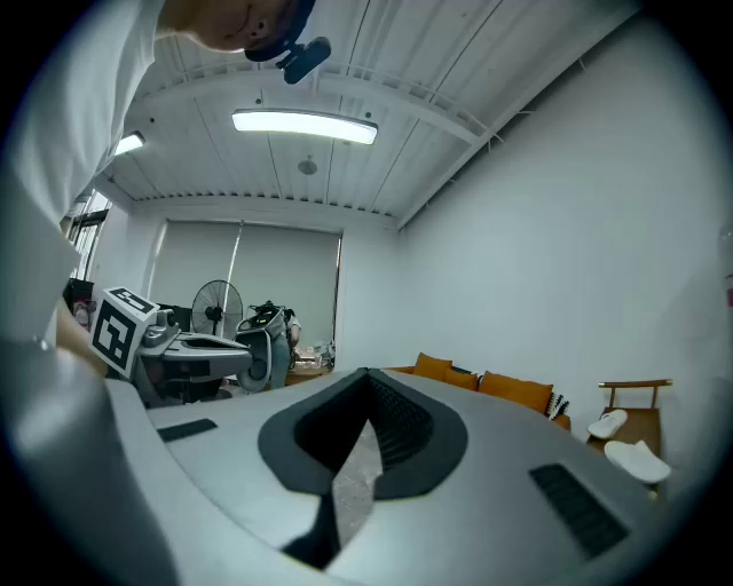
- Say which is nearer to the lens: pixel (x=441, y=333) or pixel (x=393, y=268). Answer in a sentence.
- Pixel (x=441, y=333) is nearer.
- Calculate the distance from pixel (x=298, y=202) to pixel (x=463, y=321). Tell me briefly.
- roughly 3.49 meters
- Need depth of pixel (x=463, y=321) from the camera. Tell me briefly.
- Roughly 1.74 meters from the viewpoint.
- Could you figure out which of pixel (x=457, y=210) and pixel (x=315, y=364) is farther away? Answer in a sentence.
- Pixel (x=315, y=364) is the farther one.
- I need to know: is pixel (x=298, y=202) nearer the camera than pixel (x=424, y=358) is? (Y/N)
- N.
- Determine the distance from pixel (x=457, y=210) to pixel (x=393, y=268). Tell me briefly.
- About 1.67 meters, straight-line.
- How far apart, point to point, are pixel (x=315, y=364) and pixel (x=441, y=333)? Answer in a sentence.
- I get 1.87 meters.
